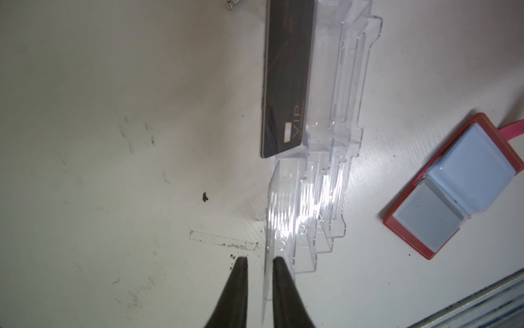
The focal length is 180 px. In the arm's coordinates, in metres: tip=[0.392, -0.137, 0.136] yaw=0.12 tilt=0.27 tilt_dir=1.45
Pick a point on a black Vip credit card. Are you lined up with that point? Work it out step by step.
Black Vip credit card: pixel (290, 14)
Where the gripper would land: (254, 186)
Offset right in the picture ≈ 0.016 m
Offset up in the picture ≈ 0.118 m
Picture right, in the arm's axes = (cos(yaw), sin(yaw)) = (cos(0.12), sin(0.12)) = (0.993, 0.120)
Picture up, in the arm's axes = (-sin(yaw), cos(yaw)) = (-0.120, 0.993)
Move = offset right × picture right + offset up × picture up = 0.016 × (0.993, 0.120) + 0.118 × (-0.120, 0.993) = (0.002, 0.119) m
Goal = tip + move = (0.392, -0.137) + (0.002, 0.119) = (0.394, -0.018) m
Length of the move = √(0.002² + 0.119²) = 0.119 m
Lined up (within 0.02 m)? 0.119 ≥ 0.02, so no
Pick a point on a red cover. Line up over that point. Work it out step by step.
Red cover: pixel (393, 226)
Where the gripper would land: (254, 186)
Offset right in the picture ≈ 0.180 m
Offset up in the picture ≈ -0.056 m
Picture right, in the arm's axes = (cos(yaw), sin(yaw)) = (cos(0.12), sin(0.12)) = (0.993, 0.120)
Picture up, in the arm's axes = (-sin(yaw), cos(yaw)) = (-0.120, 0.993)
Move = offset right × picture right + offset up × picture up = 0.180 × (0.993, 0.120) + (-0.056) × (-0.120, 0.993) = (0.185, -0.034) m
Goal = tip + move = (0.392, -0.137) + (0.185, -0.034) = (0.577, -0.171) m
Length of the move = √(0.185² + (-0.034)²) = 0.188 m
Lined up before moving (within 0.02 m)? 0.188 ≥ 0.02, so no
